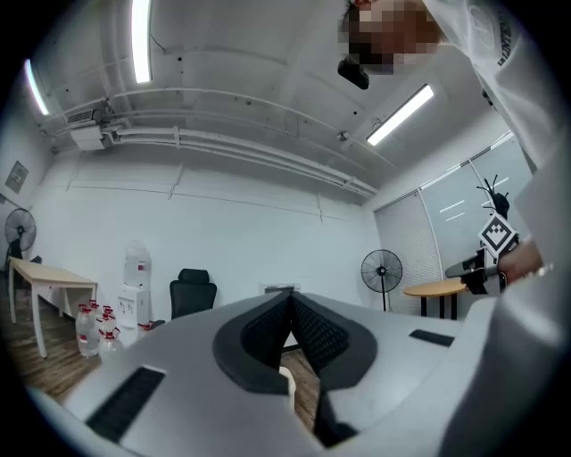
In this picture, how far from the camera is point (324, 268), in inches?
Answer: 84.3 inches.
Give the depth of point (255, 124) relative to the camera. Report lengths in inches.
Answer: 67.9 inches.
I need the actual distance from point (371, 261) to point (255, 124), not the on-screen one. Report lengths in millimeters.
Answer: 3092 millimeters.
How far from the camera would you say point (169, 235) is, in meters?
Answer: 1.401 meters.
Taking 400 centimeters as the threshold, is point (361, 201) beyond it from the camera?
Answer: No.
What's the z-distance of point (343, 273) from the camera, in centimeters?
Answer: 226.5 centimeters.
